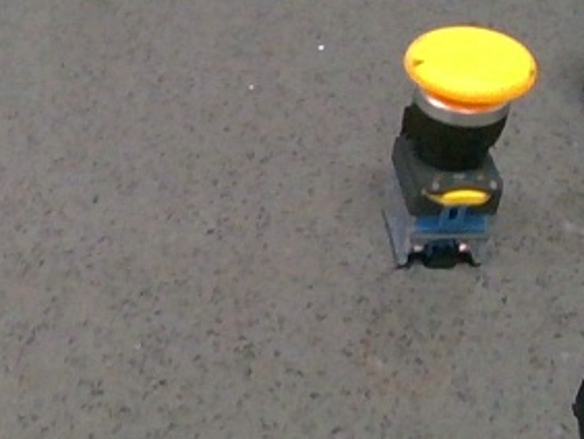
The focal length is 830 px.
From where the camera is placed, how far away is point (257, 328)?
270 mm

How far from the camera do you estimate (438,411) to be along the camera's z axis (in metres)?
0.251

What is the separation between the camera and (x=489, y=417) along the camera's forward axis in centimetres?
25.2

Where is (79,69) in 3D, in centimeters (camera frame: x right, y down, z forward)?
(-10.3, -7.3, 39.2)

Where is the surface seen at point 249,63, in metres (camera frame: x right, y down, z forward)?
(-0.021, -0.076, 0.403)

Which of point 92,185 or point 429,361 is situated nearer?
point 429,361

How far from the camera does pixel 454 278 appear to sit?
0.296 metres

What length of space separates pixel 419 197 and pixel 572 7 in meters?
0.235

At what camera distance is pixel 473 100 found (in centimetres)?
25.6

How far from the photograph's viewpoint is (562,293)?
295mm

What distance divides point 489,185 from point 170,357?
0.375 ft

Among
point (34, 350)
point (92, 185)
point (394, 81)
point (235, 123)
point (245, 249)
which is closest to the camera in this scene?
point (34, 350)

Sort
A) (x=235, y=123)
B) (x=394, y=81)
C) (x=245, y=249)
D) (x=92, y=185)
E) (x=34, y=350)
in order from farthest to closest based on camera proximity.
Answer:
1. (x=394, y=81)
2. (x=235, y=123)
3. (x=92, y=185)
4. (x=245, y=249)
5. (x=34, y=350)

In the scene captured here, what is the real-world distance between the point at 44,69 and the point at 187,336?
188mm

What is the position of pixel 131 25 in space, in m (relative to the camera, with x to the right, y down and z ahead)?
(-0.085, -0.103, 0.430)

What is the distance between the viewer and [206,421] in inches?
9.47

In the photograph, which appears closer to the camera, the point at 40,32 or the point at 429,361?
the point at 429,361

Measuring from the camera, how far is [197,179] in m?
0.330

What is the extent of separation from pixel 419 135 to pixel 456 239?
40mm

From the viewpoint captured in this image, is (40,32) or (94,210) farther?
(40,32)

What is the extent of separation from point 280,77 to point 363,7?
0.088m

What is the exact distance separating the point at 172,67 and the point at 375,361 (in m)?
0.196

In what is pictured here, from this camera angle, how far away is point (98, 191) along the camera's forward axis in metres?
0.319
